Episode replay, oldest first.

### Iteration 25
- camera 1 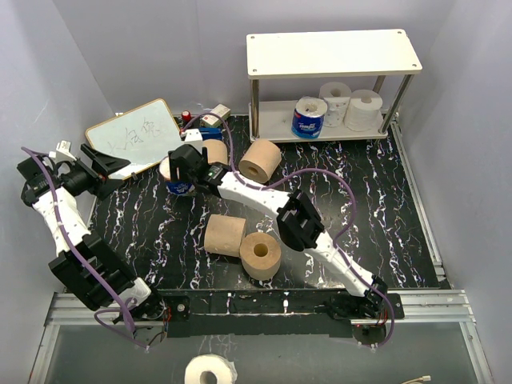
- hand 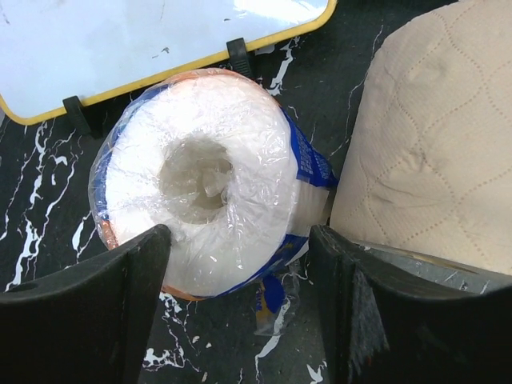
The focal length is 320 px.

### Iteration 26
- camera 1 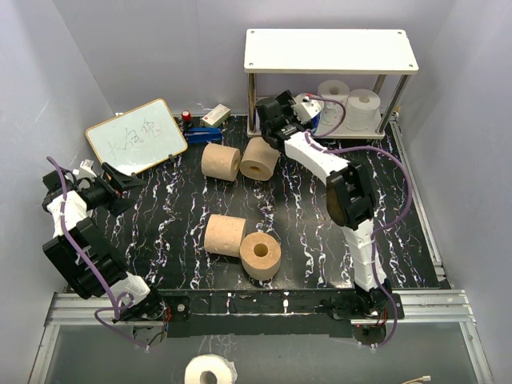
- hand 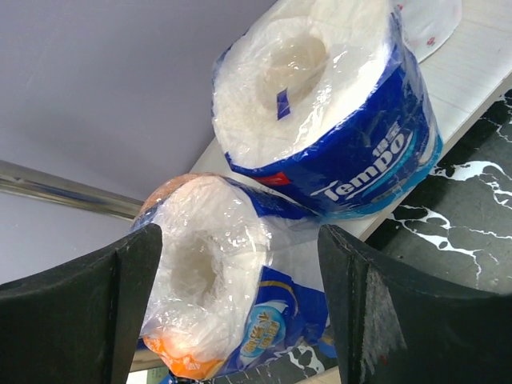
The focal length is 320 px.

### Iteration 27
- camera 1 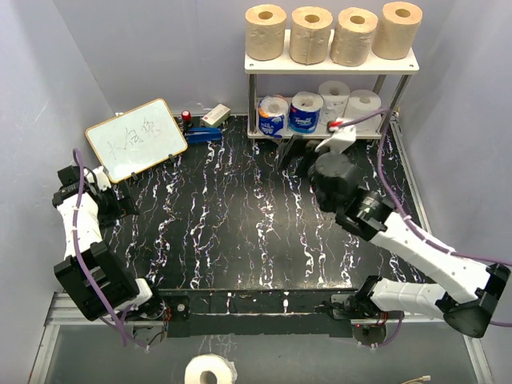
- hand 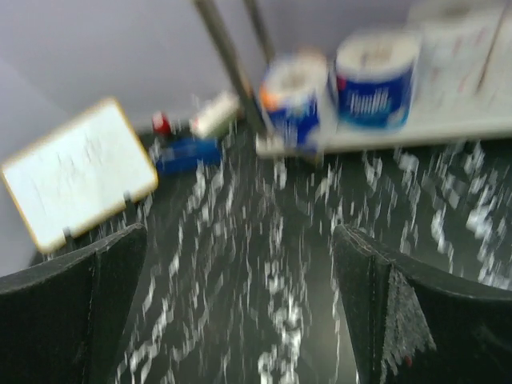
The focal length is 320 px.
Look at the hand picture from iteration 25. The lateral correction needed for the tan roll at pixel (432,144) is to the right.
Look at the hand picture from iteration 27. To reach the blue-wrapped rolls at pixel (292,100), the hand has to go right.
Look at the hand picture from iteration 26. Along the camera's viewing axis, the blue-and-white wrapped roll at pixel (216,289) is 15.4 centimeters out.
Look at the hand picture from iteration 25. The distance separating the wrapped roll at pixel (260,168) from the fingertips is 3.5 centimeters.
